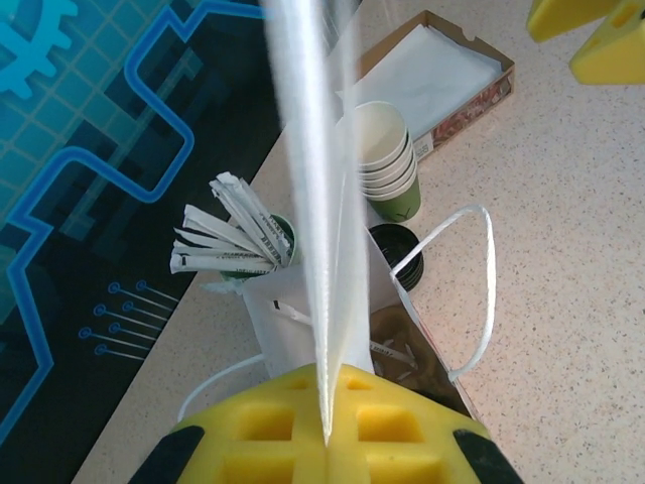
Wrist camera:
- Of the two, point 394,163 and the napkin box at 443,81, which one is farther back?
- The napkin box at 443,81.
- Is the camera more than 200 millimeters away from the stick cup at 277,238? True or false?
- True.
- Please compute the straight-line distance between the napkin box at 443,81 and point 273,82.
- 294 millimeters.
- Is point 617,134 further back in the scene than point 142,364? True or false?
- False.
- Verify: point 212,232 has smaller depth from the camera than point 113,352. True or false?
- True.
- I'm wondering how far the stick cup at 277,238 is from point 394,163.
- 164 millimeters.
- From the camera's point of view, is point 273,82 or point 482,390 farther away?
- Point 273,82.
